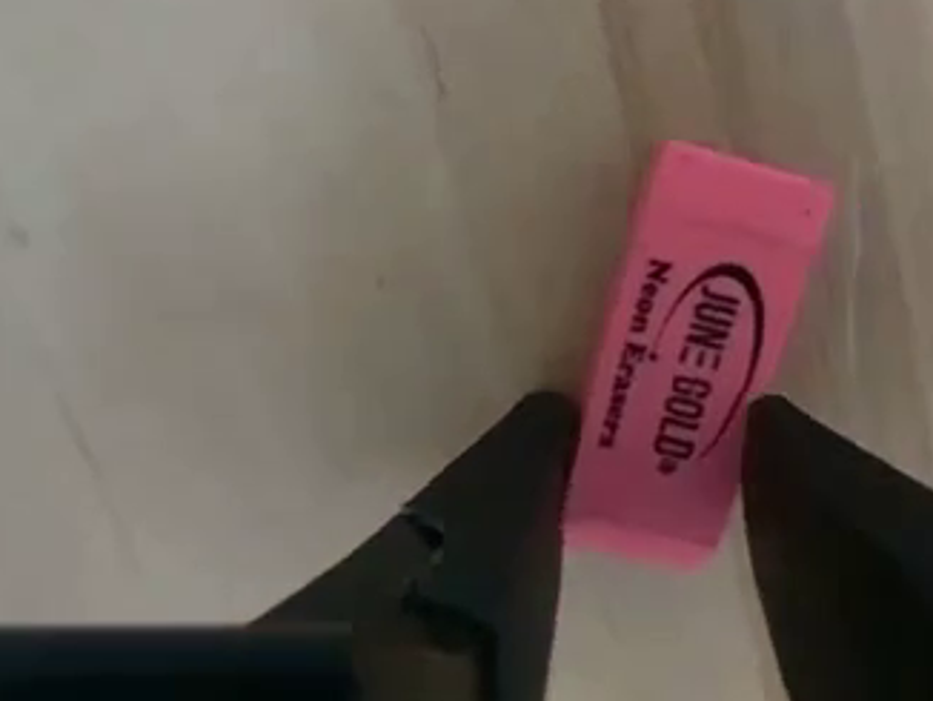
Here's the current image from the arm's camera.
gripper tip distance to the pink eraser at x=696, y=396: 2 centimeters.
